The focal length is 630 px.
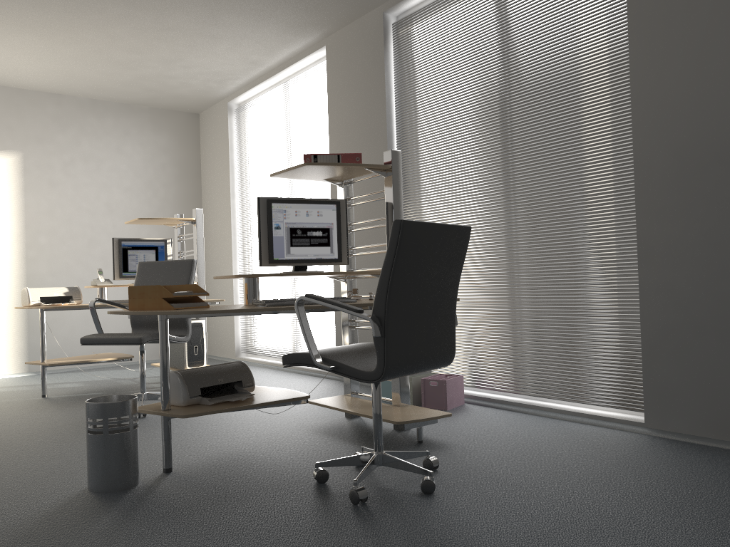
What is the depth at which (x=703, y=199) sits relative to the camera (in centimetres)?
301

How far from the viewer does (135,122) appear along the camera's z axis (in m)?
7.31

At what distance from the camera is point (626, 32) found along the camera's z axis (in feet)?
11.1

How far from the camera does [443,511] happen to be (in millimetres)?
2252

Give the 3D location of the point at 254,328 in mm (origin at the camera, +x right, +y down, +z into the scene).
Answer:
(-1190, 597, 6832)

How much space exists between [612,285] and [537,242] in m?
0.56

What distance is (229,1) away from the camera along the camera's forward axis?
4778mm

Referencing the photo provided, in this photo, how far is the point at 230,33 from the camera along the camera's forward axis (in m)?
5.36

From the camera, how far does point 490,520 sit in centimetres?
215

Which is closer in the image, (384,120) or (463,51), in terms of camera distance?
(463,51)

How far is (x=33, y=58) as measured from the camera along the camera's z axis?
5.77 meters

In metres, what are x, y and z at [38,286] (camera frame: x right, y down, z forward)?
(-3.43, 0.14, 6.63)

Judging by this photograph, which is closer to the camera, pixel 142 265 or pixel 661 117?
pixel 661 117

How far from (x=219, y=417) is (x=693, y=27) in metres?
3.43

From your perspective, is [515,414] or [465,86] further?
[465,86]

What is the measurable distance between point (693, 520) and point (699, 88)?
2.00m

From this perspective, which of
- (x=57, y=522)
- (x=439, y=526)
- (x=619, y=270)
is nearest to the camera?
(x=439, y=526)

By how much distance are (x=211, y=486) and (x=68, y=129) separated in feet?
18.2

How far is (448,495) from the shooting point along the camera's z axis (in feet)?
7.93

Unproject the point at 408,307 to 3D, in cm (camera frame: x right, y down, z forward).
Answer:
(17, 13, 239)

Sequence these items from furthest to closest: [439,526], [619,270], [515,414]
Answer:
1. [515,414]
2. [619,270]
3. [439,526]

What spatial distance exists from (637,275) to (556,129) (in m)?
1.00

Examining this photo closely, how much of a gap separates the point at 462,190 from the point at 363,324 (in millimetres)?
1447
